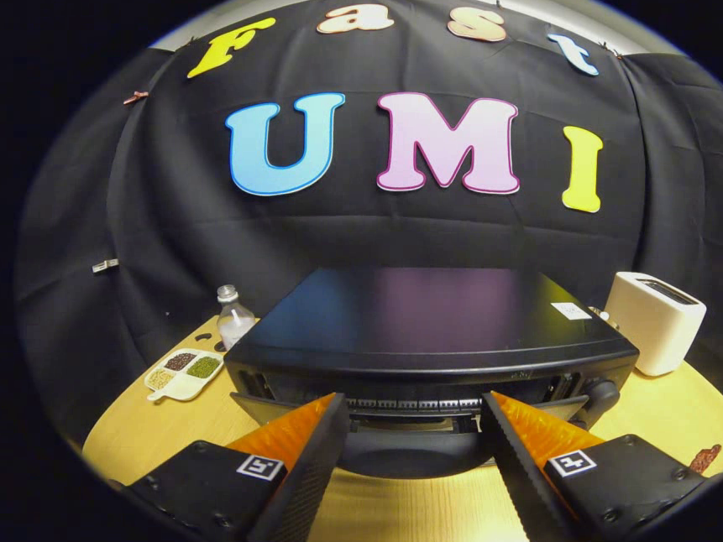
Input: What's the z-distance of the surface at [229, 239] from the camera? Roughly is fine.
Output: Its depth is about 69 cm.
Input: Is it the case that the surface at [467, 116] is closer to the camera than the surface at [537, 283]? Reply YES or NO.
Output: NO.
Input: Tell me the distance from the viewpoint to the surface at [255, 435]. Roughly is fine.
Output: 9 cm.
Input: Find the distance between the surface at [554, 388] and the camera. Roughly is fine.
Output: 15 cm from the camera.
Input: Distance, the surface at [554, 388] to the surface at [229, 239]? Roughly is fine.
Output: Estimated: 77 cm.
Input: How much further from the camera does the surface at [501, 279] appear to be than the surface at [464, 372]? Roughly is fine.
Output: Just about 15 cm.
